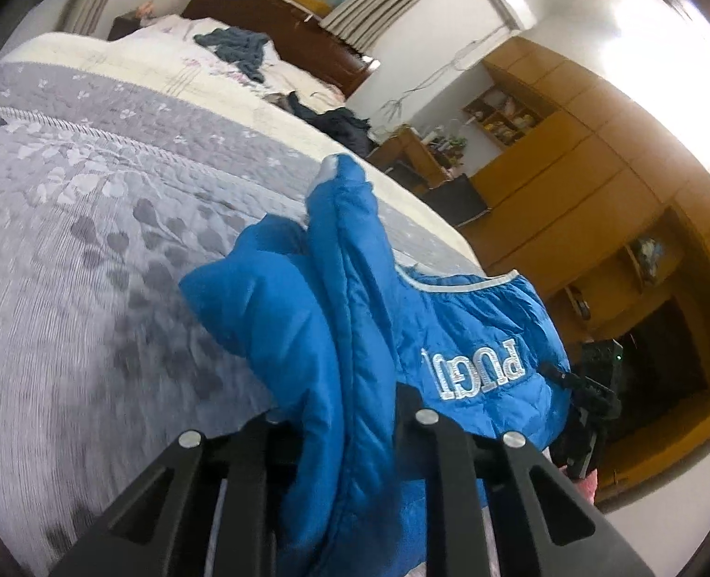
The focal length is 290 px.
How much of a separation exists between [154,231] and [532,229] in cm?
195.4

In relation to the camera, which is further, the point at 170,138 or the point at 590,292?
the point at 590,292

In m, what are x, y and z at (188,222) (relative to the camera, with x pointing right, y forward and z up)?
(-0.147, 0.219, 0.059)

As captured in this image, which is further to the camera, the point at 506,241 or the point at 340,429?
the point at 506,241

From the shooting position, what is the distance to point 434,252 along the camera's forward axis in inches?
24.64

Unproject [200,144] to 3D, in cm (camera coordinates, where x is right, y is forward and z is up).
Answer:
(-18.3, 27.7, 17.3)

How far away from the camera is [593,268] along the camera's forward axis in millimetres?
1275

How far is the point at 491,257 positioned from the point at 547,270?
1.369ft

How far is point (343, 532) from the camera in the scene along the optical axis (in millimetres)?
63

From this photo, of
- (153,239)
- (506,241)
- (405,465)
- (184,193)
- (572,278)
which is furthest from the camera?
(506,241)

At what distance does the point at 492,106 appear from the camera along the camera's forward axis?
2409 millimetres

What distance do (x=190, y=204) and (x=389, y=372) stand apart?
242 mm

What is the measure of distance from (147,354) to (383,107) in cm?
307.7

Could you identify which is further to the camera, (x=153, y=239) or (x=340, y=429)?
(x=153, y=239)

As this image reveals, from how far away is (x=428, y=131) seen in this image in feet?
8.983

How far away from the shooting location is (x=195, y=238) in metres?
0.218

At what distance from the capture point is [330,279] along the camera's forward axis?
102 mm

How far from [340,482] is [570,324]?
6.629 feet

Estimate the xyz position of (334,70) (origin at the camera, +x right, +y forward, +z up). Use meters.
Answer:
(-0.176, 2.016, 1.937)

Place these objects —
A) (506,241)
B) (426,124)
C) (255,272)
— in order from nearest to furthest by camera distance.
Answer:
1. (255,272)
2. (506,241)
3. (426,124)

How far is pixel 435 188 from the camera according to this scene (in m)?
2.121

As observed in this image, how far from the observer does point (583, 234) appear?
4.336 ft

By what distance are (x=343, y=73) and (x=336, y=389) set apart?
2786 mm
